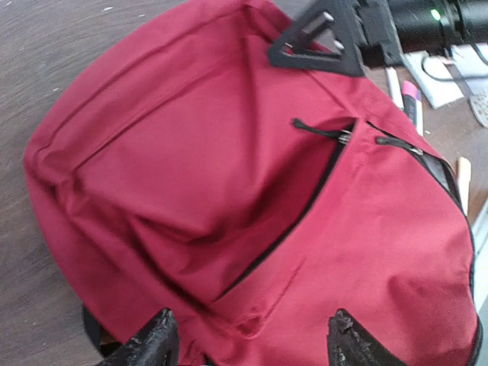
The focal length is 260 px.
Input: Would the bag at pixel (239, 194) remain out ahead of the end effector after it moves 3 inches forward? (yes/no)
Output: yes
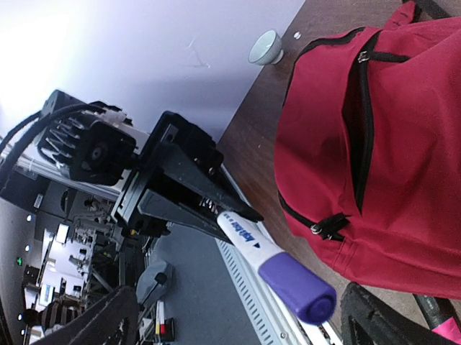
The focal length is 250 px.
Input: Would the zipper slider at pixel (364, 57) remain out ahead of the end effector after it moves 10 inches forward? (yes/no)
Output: no
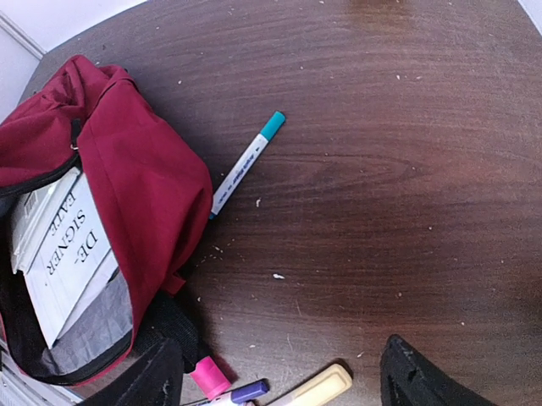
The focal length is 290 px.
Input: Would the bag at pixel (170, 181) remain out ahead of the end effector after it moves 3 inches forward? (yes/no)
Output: yes
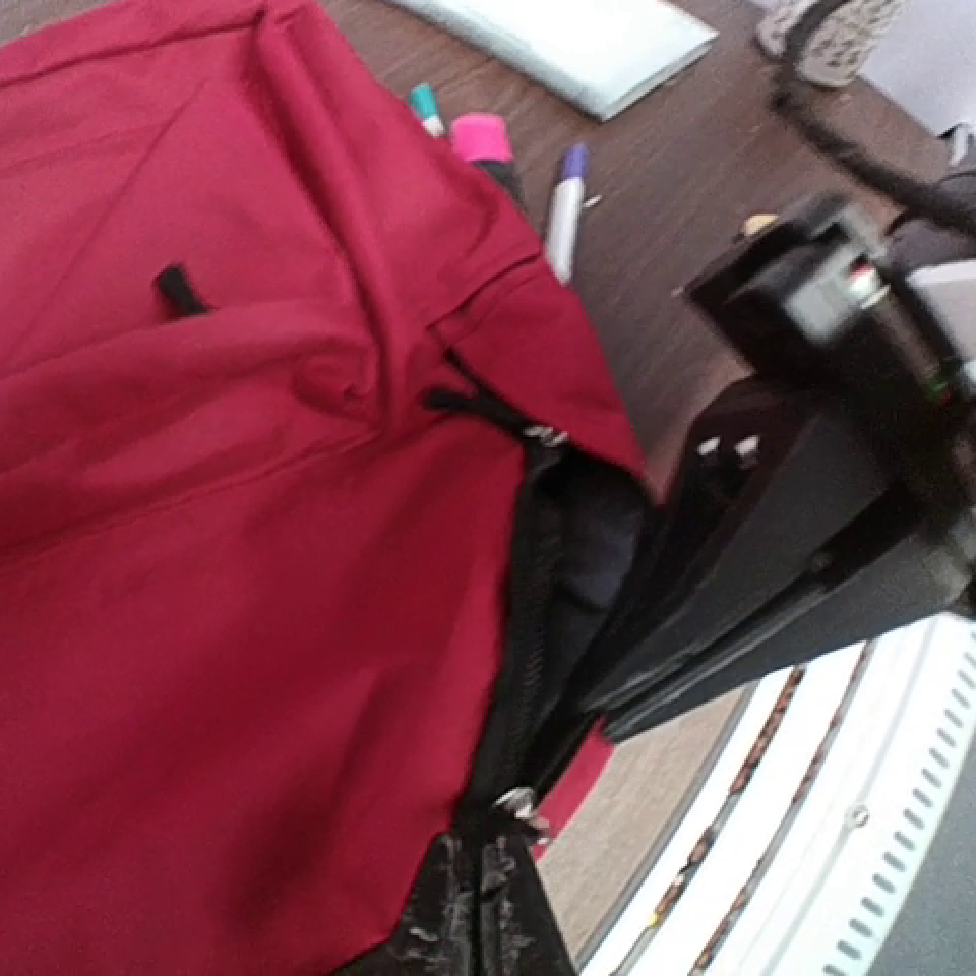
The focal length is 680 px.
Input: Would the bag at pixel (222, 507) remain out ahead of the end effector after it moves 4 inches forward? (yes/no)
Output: yes
